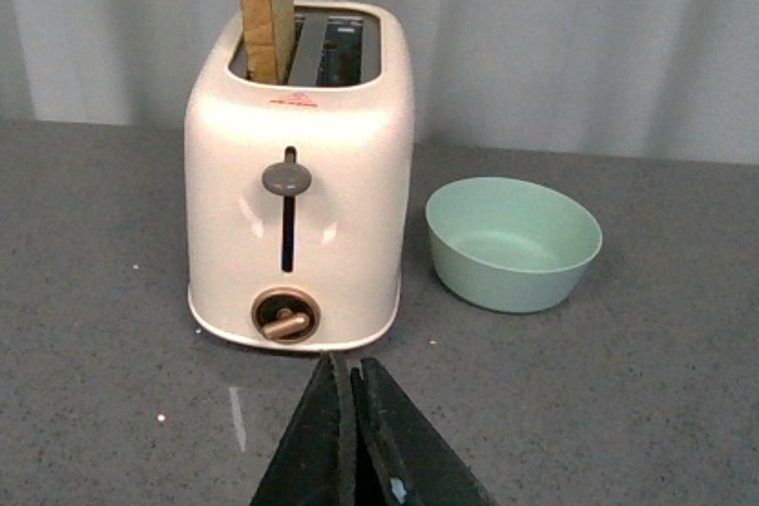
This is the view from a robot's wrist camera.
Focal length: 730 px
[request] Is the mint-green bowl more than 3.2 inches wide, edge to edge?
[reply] Yes.
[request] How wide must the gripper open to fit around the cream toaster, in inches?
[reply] 4.7
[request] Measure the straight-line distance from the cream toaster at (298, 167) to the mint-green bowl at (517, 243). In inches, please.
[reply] 10.8
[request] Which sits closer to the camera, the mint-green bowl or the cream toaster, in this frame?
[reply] cream toaster
